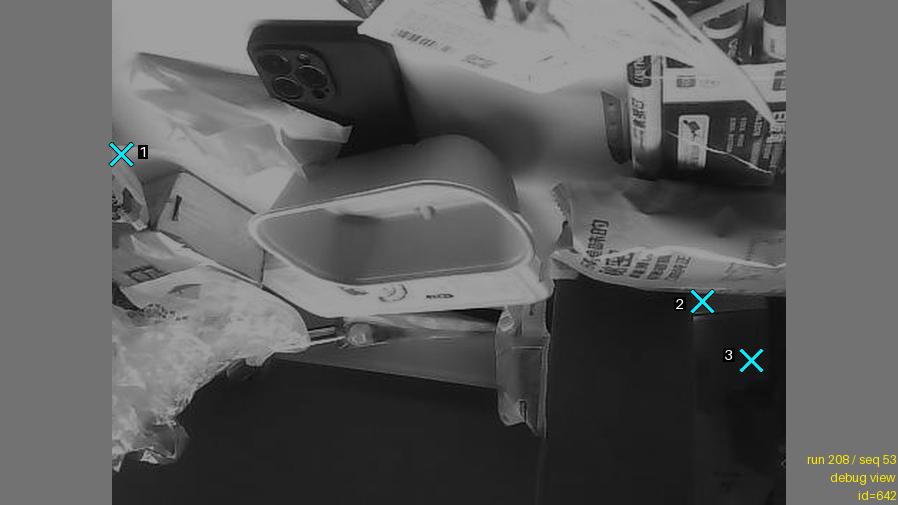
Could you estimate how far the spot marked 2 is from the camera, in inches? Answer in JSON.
{"estimate_in": 22.0}
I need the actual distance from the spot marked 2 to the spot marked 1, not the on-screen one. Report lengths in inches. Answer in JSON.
{"estimate_in": 18.4}
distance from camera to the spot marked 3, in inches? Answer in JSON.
{"estimate_in": 21.6}
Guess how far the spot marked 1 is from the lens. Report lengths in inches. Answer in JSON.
{"estimate_in": 17.4}
